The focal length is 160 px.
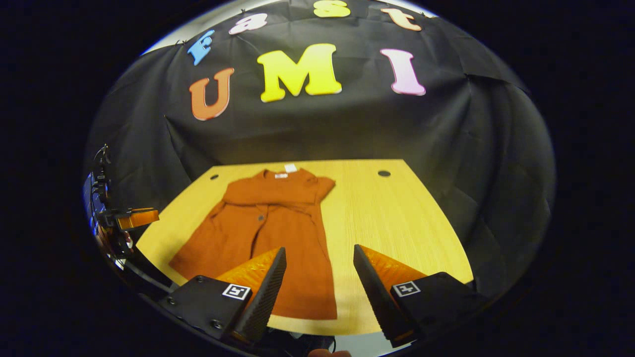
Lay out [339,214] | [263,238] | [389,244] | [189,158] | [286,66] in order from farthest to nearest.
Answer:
1. [189,158]
2. [286,66]
3. [339,214]
4. [263,238]
5. [389,244]

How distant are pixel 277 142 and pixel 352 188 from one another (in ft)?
1.41

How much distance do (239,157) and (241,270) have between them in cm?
81.4

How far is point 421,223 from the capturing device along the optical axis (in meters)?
0.36

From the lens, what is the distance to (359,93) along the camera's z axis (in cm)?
55.9

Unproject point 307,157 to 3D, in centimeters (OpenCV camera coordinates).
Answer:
(-5.2, -13.4, 75.8)

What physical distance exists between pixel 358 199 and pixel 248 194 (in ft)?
1.24

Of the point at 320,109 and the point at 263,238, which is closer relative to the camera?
the point at 263,238

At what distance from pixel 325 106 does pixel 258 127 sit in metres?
0.33

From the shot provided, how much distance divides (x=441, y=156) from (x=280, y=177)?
0.81m

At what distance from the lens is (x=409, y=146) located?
2.159 feet

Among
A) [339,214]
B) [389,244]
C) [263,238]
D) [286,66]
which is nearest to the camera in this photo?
[389,244]

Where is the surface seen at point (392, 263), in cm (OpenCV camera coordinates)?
(5.8, 7.2, 10.1)

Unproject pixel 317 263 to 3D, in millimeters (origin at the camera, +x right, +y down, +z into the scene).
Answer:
(-3, 196, 300)

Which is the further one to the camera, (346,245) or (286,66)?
(286,66)

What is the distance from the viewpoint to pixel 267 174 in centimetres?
67.4

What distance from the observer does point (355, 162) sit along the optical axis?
2.412 ft

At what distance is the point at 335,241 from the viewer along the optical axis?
353mm

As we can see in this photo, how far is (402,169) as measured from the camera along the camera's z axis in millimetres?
637

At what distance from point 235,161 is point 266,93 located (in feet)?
1.48

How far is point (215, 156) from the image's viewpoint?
771mm

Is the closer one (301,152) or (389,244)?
(389,244)

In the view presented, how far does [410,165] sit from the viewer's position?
70.7 centimetres
